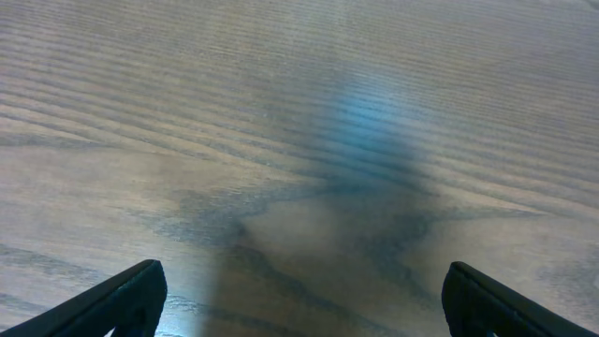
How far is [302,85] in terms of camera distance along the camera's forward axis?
195mm

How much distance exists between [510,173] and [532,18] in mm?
141

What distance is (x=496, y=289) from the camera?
0.073m

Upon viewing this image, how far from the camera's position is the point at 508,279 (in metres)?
0.162

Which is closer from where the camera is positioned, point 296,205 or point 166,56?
point 296,205

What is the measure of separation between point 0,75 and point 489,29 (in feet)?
1.082

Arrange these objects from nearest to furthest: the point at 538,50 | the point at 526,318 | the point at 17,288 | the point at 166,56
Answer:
the point at 526,318
the point at 17,288
the point at 166,56
the point at 538,50

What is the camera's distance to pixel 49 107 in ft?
0.576

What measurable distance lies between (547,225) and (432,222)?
7.0 centimetres

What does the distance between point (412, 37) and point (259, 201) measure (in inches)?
6.32

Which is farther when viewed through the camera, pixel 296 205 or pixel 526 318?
pixel 296 205

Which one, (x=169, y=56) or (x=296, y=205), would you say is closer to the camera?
(x=296, y=205)

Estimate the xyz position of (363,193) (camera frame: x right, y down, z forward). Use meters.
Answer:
(0.035, 0.014, 0.172)

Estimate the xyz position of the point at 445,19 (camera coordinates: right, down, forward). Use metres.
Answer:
(0.109, -0.113, 0.227)

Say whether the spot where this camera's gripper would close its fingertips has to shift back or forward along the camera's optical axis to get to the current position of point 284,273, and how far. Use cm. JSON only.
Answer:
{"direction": "forward", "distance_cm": 5.8}

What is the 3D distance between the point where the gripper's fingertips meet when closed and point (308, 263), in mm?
63

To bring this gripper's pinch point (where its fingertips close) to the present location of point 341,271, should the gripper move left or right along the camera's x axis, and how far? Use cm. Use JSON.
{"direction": "right", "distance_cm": 2.1}

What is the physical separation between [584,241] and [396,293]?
4.62 inches

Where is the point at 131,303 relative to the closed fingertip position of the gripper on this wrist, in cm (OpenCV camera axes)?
(-4.3, 0.1, -1.7)

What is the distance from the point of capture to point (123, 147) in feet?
0.560

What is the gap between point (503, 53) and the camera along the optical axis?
0.719 feet

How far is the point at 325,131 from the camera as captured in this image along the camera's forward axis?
185 mm

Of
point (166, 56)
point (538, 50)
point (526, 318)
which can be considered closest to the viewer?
point (526, 318)

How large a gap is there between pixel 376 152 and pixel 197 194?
0.106m

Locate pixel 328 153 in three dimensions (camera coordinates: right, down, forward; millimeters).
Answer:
(16, -9, 180)

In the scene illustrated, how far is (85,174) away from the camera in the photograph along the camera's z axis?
0.164 metres

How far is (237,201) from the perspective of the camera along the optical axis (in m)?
0.165
